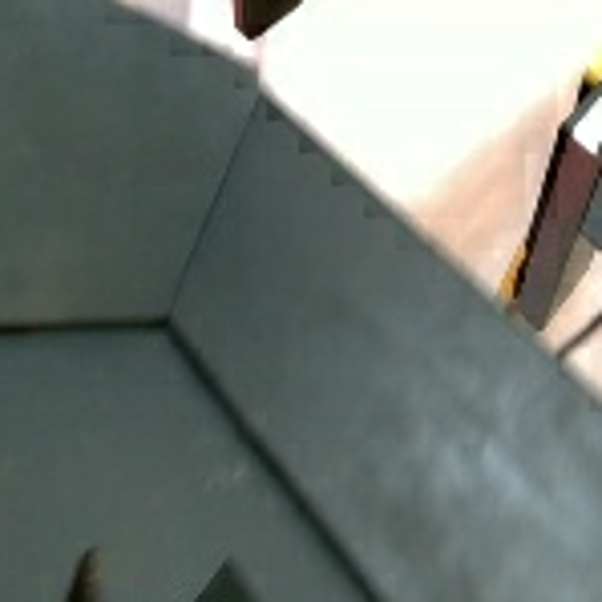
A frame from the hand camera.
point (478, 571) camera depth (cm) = 42.5
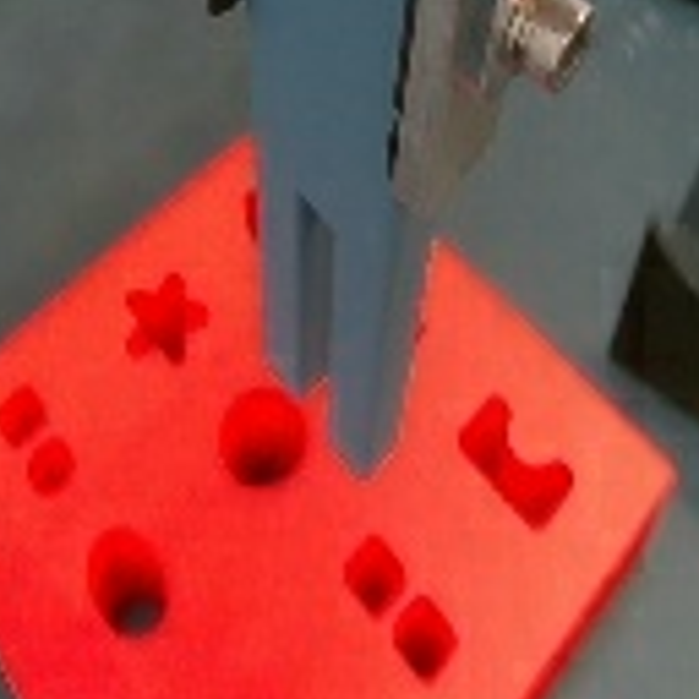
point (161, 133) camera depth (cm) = 45.6
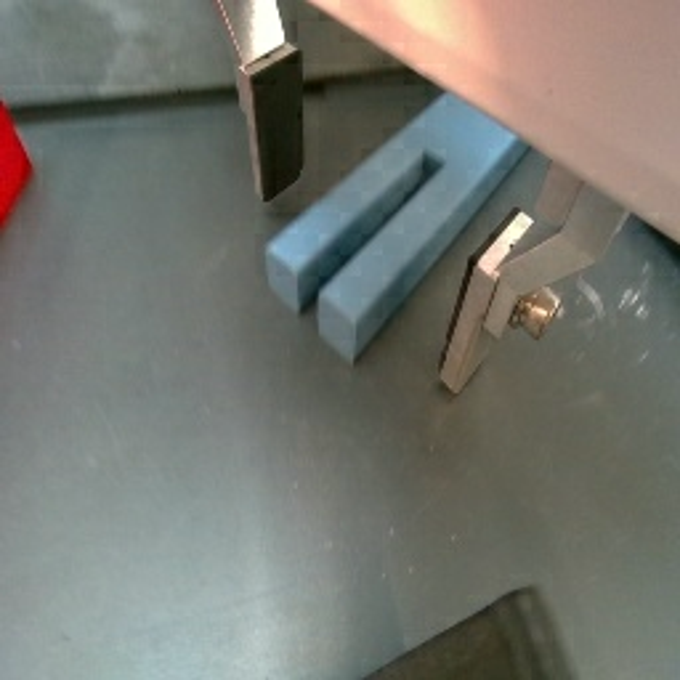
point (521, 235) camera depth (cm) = 9.8
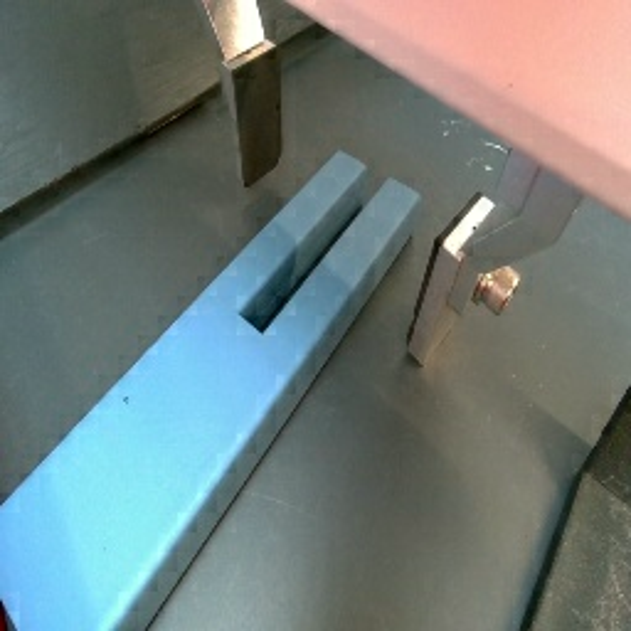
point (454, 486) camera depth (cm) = 10.9
